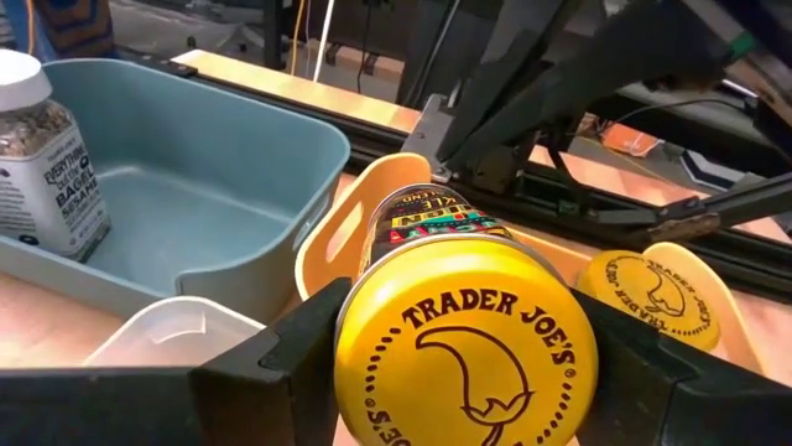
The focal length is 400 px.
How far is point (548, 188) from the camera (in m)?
0.38
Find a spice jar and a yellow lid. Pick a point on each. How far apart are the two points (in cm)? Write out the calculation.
Spice jar: pixel (53, 209), depth ≈ 20.8 cm
Yellow lid: pixel (465, 348), depth ≈ 6.9 cm
Difference across the image ≈ 19.5 cm
Depth difference = 20.8 - 6.9 = 13.9 cm
Distance = sqrt(difference across the image^2 + depth difference^2) = sqrt(19.5^2 + 13.9^2) = 23.9 cm
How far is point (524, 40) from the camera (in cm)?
11.8
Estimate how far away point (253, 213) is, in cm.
30.0
